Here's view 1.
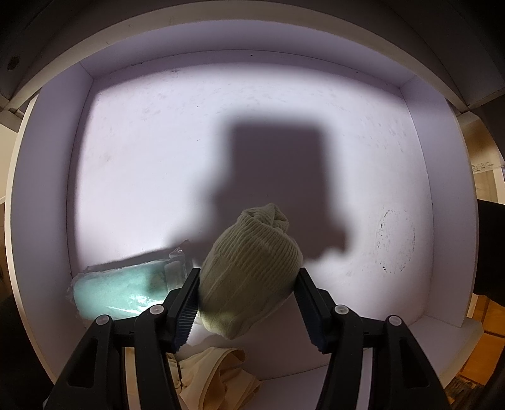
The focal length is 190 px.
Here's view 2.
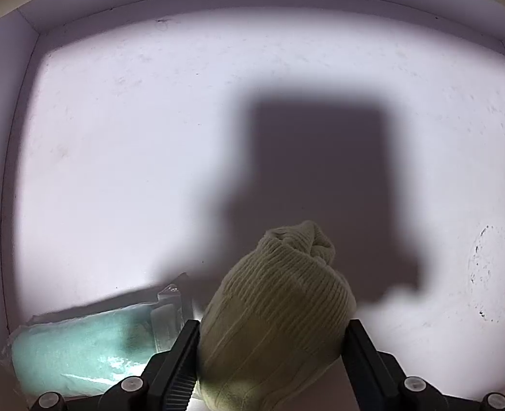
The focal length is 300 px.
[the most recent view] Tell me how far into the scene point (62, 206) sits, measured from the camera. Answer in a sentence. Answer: Relative to the camera, point (62, 206) sits at a depth of 14.3 centimetres.
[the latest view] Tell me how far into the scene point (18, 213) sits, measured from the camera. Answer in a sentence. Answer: The distance between the camera and point (18, 213) comes out to 14.2 centimetres.
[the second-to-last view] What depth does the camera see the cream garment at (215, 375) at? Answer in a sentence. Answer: Looking through the camera, the cream garment at (215, 375) is about 9.7 centimetres away.
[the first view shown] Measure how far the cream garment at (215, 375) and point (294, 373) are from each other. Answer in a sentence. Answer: As the crow flies, the cream garment at (215, 375) to point (294, 373) is 8.6 centimetres.
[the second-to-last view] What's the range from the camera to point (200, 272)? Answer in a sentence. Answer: From the lens, point (200, 272) is about 9.9 centimetres away.
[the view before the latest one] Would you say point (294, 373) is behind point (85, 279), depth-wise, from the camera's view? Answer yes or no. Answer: yes
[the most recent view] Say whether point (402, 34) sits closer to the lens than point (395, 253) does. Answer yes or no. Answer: no
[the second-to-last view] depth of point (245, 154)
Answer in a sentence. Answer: The z-distance from the camera to point (245, 154) is 13.9 centimetres.
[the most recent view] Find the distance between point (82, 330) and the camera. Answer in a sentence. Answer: The depth at point (82, 330) is 11.7 centimetres.
